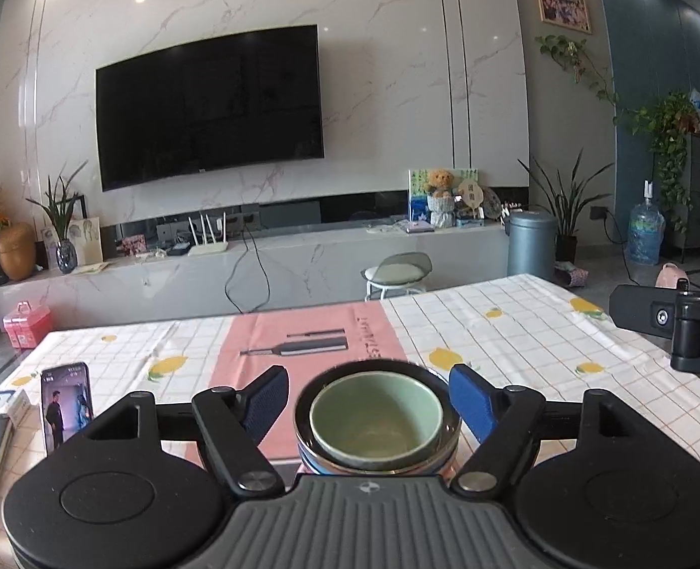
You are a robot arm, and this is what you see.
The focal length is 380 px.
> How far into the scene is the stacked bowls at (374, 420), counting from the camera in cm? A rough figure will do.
roughly 29 cm
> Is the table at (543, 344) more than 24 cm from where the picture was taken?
yes
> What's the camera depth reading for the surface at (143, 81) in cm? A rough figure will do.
roughly 145 cm
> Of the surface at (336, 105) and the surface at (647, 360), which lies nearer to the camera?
the surface at (647, 360)
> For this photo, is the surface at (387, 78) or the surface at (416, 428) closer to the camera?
the surface at (416, 428)
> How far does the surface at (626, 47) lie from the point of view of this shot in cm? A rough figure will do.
roughly 164 cm
